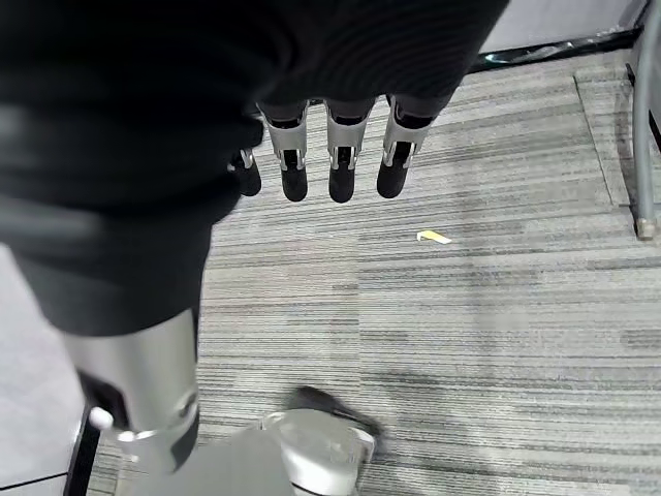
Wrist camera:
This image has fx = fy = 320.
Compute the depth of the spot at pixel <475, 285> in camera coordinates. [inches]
23.1 in
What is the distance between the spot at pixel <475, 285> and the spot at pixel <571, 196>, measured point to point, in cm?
24.0 cm
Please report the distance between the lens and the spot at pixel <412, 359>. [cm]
57.5 cm
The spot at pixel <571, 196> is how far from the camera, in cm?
59.3 cm
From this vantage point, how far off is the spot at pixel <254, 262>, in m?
0.722 m
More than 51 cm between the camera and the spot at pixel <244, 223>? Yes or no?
yes
